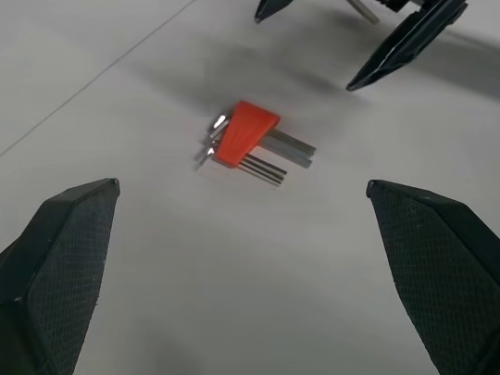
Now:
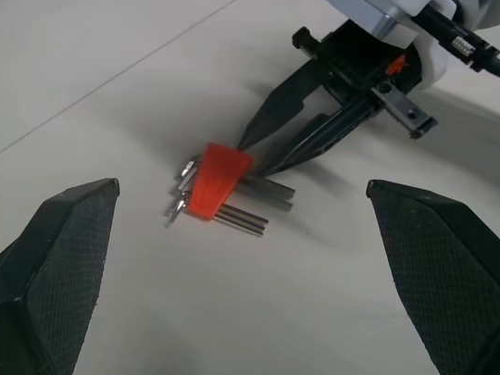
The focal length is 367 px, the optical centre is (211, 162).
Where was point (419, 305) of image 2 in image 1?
on the gripper
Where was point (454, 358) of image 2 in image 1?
on the gripper
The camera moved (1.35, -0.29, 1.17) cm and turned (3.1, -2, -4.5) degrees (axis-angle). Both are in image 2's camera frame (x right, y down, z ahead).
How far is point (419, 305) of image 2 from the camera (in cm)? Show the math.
Match in image 1: it moves with the camera, so can't triangulate
Estimated depth ~ 7.9 cm
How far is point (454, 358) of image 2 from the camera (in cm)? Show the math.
Match in image 1: it moves with the camera, so can't triangulate
Estimated depth ~ 6.7 cm
